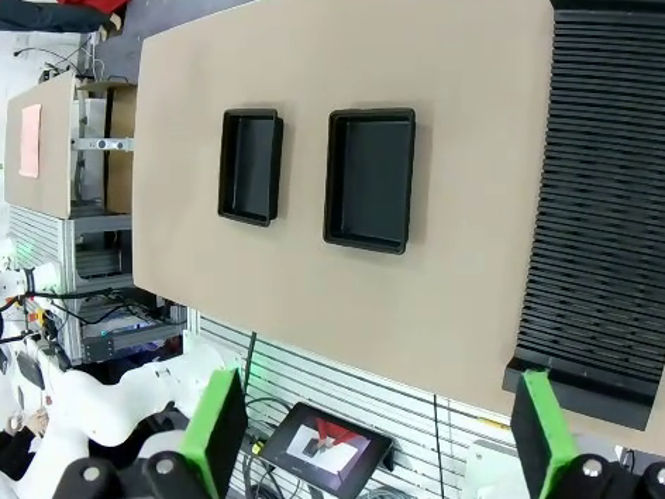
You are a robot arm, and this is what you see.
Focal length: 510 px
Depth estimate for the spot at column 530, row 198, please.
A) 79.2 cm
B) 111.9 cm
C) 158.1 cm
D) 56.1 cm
D
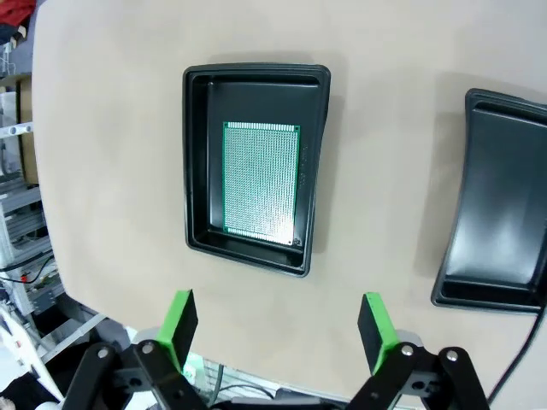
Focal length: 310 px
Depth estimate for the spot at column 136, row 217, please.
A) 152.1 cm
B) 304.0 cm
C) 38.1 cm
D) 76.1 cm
C
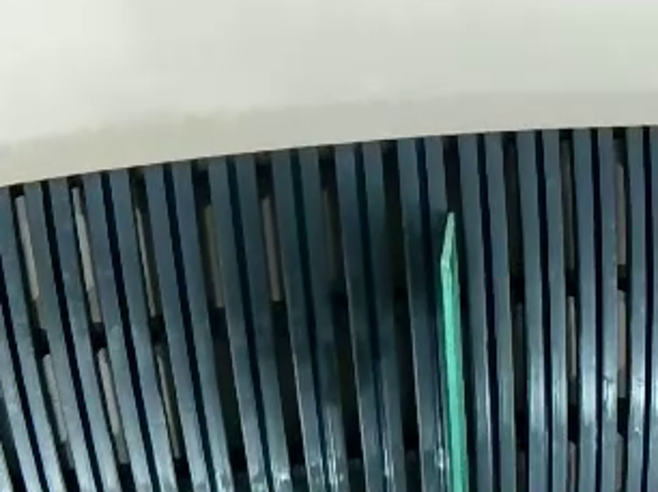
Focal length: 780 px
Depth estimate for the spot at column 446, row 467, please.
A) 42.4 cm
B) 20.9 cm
B
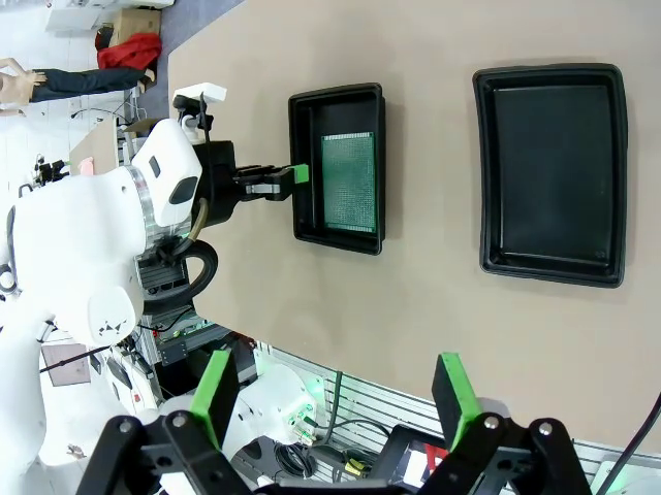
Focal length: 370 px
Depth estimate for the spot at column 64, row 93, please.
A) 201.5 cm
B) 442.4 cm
A
